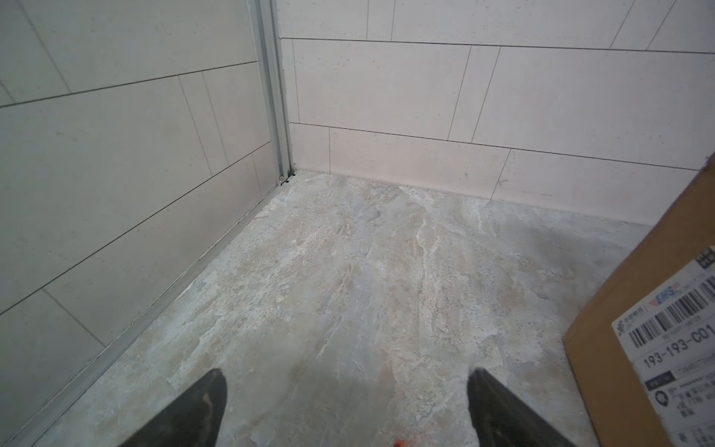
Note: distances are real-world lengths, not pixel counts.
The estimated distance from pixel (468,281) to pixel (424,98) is 278 millimeters.
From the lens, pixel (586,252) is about 322 millimeters away.
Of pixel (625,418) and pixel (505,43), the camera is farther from pixel (505,43).
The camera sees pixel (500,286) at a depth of 277 millimeters.
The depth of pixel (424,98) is 396 millimeters.
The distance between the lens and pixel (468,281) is 282 millimeters.
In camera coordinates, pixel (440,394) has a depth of 195 millimeters.
